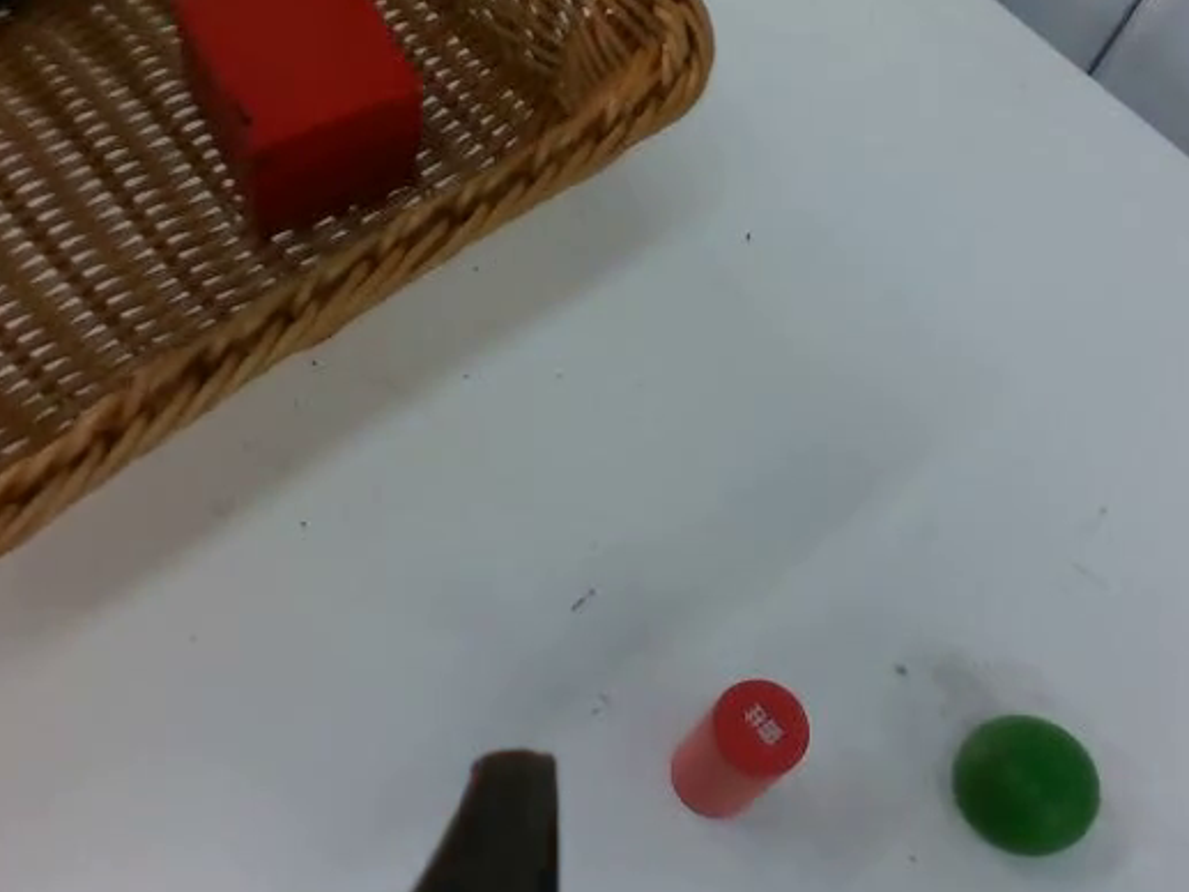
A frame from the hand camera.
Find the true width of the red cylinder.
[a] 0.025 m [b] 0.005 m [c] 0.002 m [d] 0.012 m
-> a
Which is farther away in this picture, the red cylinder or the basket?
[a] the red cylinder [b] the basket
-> b
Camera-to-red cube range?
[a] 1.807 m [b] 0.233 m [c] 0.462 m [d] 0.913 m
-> c
